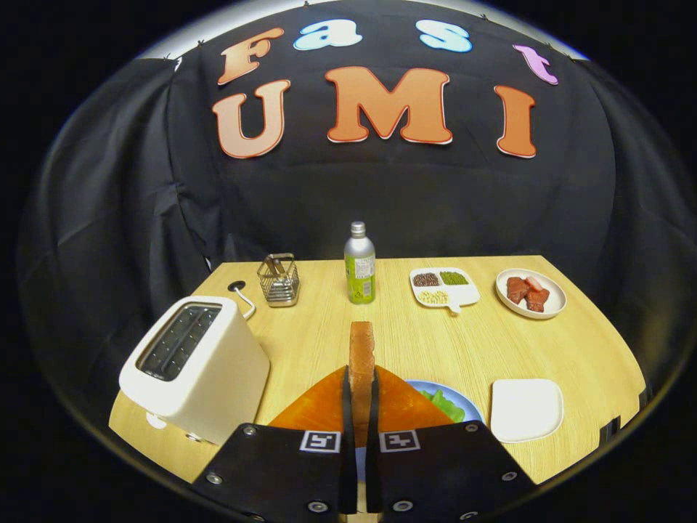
Taking the leafy greens at 443,403 as the reference, the wooden table at 413,341 is farther away by 15.4 centimeters.
Measured in 3D, the distance from the point at 453,409 to the green bottle at 360,265 is 33.6 centimeters.
From the viewpoint of this photo, the white toaster at 199,363 is 18.6 centimeters away.
The depth at the green bottle at 360,265 is 46.4 centimeters.
For the white square tray at 526,408 versus the point at 264,136, closer to the camera is the white square tray at 526,408.
Looking at the point at 453,409 and the point at 534,225, the one further back is the point at 534,225.
distance from the leafy greens at 443,403 to the point at 534,225 is roughly 76.4 centimeters
Comparing the point at 252,422 and the point at 404,232, the more distant object is the point at 404,232.
